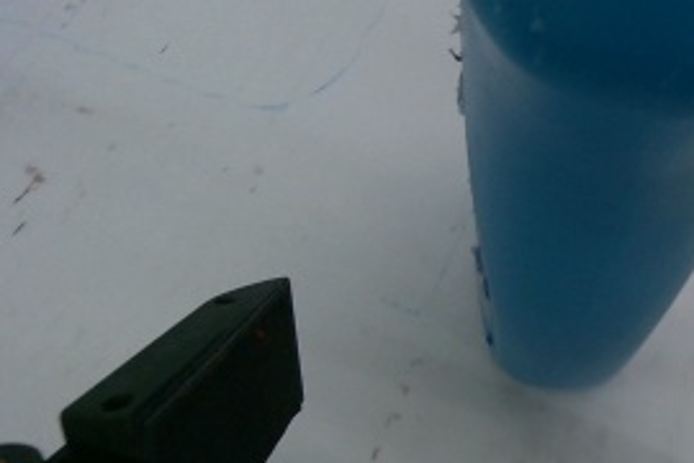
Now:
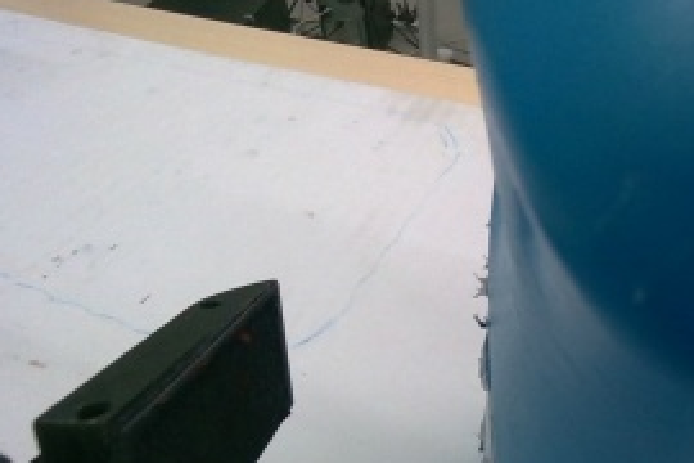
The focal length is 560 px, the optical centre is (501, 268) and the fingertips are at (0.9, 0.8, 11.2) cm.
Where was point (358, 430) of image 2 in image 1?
[374, 169]
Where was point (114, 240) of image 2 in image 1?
out of view
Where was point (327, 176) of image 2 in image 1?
out of view
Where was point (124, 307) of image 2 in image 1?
[147, 57]
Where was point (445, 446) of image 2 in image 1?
[448, 177]
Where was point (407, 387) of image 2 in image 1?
[414, 128]
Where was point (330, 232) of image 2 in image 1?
out of view
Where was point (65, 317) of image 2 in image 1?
[95, 66]
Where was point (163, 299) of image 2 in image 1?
[182, 49]
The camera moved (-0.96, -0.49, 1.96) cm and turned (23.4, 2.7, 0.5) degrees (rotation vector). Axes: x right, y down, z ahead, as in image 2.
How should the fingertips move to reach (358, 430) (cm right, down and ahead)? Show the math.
Match in image 1: (374, 169)
Lens distortion: small, but the point shifts too little to triangulate reliably
Depth by eye ≈ 18.2 cm
Right of the camera = (x - centre x) * depth / focal length = (358 - 501) * 18.2 / 560 = -4.6 cm
Down from the camera = (y - centre y) * depth / focal length = (430 - 268) * 18.2 / 560 = 5.3 cm
From the fingertips = (right, down, depth) - fingertips = (-4.6, 5.3, 18.2) - (0.9, 0.8, 11.2) = (-5.5, 4.5, 7.0) cm
Between the fingers? no
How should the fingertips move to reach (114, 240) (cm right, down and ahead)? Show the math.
Match in image 1: out of view, so can't triangulate
Depth by eye ≈ 24.6 cm
Right of the camera ≈ -17.2 cm
Down from the camera ≈ -1.3 cm
From the fingertips = (right, down, depth) - fingertips = (-17.2, -1.3, 24.6) - (0.9, 0.8, 11.2) = (-18.1, -2.1, 13.4) cm
Between the fingers? no
